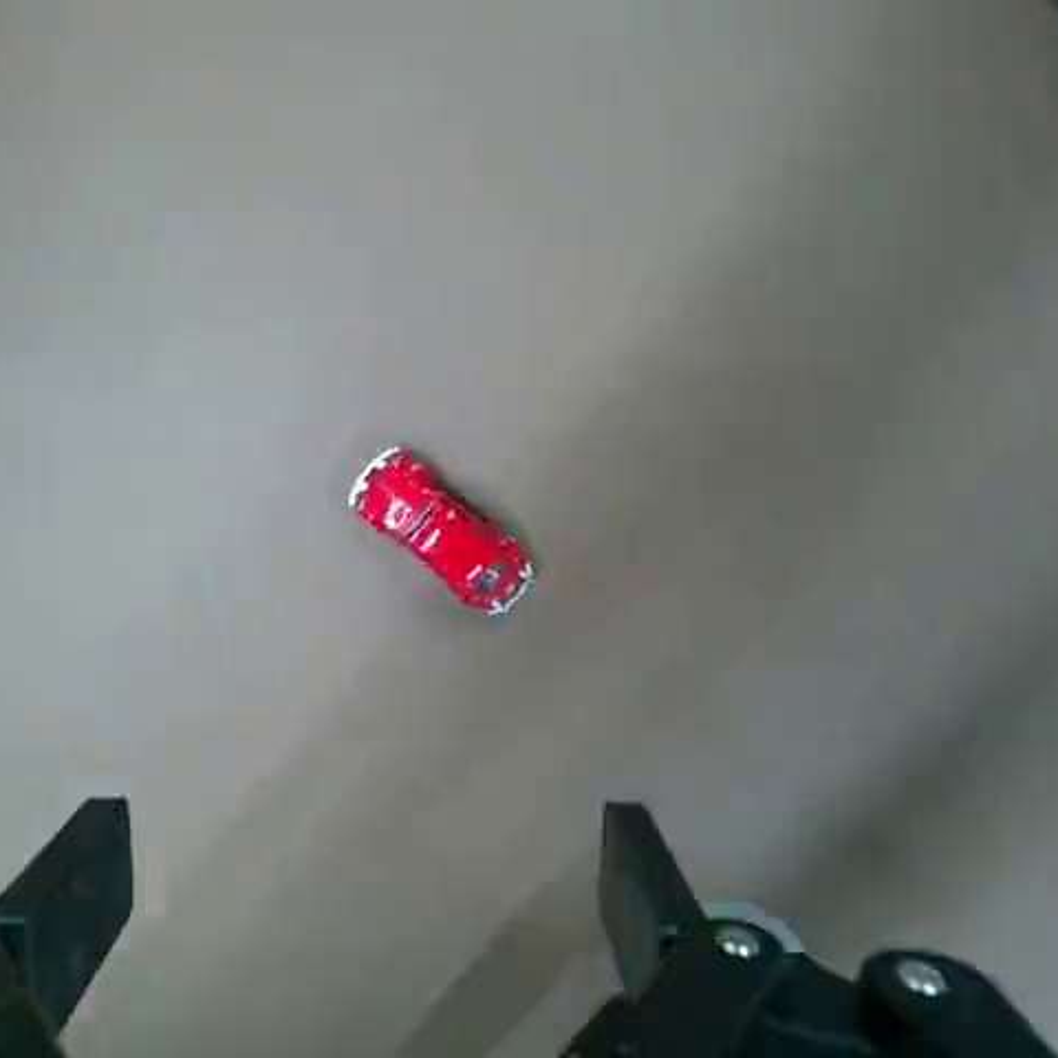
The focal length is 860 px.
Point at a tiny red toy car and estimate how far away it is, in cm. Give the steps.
Location: (400, 494)
Opposite edges: (364, 467), (522, 594)
Size in the image = sqrt((522 - 364)^2 + (594 - 467)^2) = 203 px
True size: about 11.8 cm
Distance = focal length * true size / size in the image = 860 * 11.8 / 203 = 50.0 cm
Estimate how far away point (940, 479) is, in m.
0.50
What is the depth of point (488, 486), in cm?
50.8
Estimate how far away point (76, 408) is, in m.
0.50
